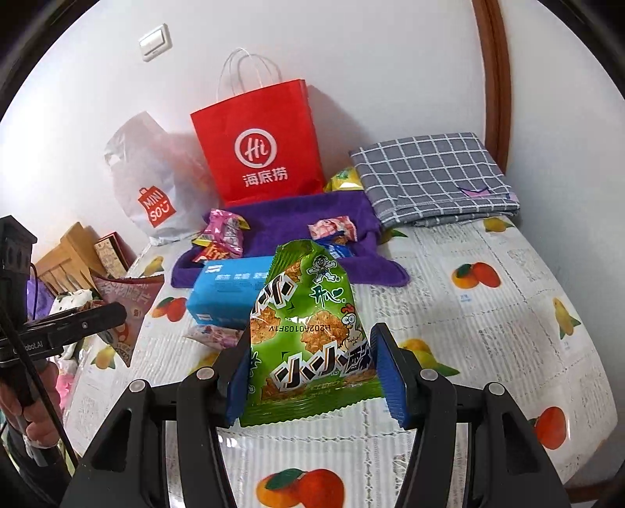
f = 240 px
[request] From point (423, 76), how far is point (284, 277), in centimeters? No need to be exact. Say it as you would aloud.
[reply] Fifty-eight centimetres.
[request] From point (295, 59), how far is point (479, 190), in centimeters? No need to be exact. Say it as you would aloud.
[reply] Forty-eight centimetres.
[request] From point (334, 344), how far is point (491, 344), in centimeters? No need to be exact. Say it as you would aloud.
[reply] Twenty-four centimetres.
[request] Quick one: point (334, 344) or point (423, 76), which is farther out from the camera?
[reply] Point (423, 76).
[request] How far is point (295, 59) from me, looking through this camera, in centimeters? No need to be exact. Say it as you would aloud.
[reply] Thirty-seven centimetres.
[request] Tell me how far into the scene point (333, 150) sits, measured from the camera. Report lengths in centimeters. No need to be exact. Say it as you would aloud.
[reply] Fifty-two centimetres.
